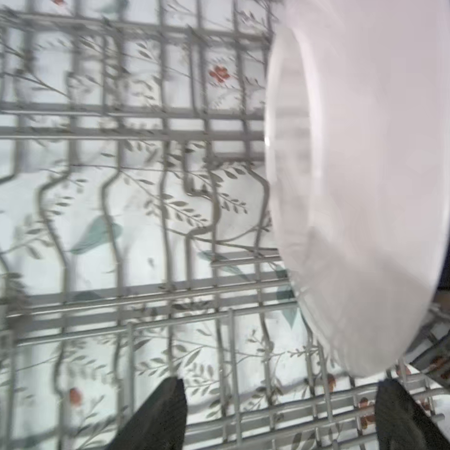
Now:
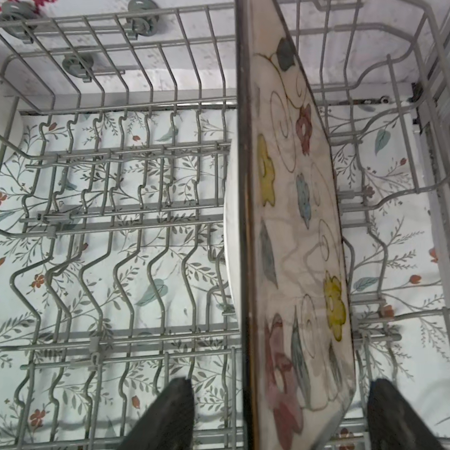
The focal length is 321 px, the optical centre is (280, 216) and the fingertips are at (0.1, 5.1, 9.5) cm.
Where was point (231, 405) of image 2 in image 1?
[230, 384]
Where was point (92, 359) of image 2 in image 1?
out of view
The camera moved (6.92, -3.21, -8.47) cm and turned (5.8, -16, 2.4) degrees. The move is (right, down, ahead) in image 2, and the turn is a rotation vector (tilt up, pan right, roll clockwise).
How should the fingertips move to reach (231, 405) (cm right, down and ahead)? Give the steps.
Match in image 1: (230, 384)
Lens distortion: small
Without the rotation = (230, 384) rotated by (-5.8, 16, -2.4) degrees = (328, 428)
Parallax in x = 328 - 231 = 97 px
Pixels from centre = 328 - 280 = 48 px
Depth = (focal length * move right - pixels from centre * move ahead) / parallax = (321 * 6.92 - 48 * (-8.47)) / 97 = (2221.32 - (-406.56)) / 97 = 2627.88 / 97 = 27.1 cm
Right of the camera ≈ -4.1 cm
Down from the camera ≈ 14.9 cm
From the fingertips = (right, down, depth) - fingertips = (-4.1, 14.9, 27.1) - (0.1, 5.1, 9.5) = (-4.2, 9.8, 17.6) cm
Is that point where the fingertips would close? no
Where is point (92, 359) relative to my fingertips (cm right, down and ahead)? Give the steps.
Match in image 1: out of view, so can't triangulate
Depth ≈ 28.7 cm
Right of the camera ≈ -16.8 cm
Down from the camera ≈ 11.9 cm
From the fingertips = (right, down, depth) - fingertips = (-16.8, 11.9, 28.7) - (0.1, 5.1, 9.5) = (-16.9, 6.8, 19.2) cm
Is that point where the fingertips would close? no
